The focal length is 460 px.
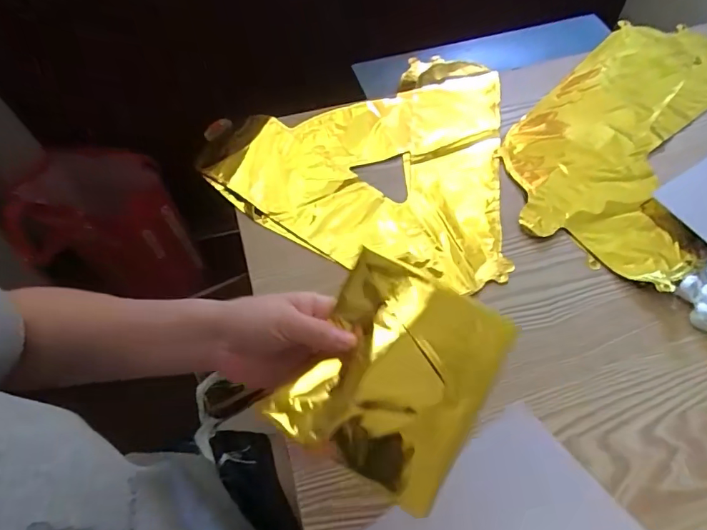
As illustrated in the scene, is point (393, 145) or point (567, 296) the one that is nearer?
point (567, 296)

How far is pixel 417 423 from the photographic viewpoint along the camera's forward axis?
0.297m

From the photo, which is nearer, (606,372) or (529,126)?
(606,372)

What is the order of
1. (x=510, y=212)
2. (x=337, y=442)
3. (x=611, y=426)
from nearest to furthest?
(x=337, y=442) → (x=611, y=426) → (x=510, y=212)

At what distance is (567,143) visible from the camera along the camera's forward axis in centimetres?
54.8

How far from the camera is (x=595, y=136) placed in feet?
1.805

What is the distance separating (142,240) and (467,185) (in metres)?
0.883

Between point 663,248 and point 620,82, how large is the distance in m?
0.266

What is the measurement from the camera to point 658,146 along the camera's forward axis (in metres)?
0.541

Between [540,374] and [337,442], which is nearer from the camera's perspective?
[337,442]

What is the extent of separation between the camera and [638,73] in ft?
1.981

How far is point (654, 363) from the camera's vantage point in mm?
409

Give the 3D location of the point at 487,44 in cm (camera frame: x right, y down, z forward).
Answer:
(20.2, -33.2, 68.3)

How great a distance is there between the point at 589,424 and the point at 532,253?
0.175m

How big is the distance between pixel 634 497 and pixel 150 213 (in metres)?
1.074

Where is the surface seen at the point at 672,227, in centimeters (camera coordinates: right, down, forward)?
(35.5, -4.2, 48.8)

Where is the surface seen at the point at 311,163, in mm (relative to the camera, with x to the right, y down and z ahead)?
(-48, -118, 543)

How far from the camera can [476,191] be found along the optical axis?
0.512 meters

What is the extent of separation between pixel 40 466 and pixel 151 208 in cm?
95.8

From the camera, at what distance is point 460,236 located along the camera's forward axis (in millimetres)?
490

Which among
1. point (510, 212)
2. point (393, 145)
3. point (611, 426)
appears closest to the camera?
point (611, 426)

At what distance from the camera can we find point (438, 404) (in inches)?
11.71

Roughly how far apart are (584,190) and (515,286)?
157 millimetres
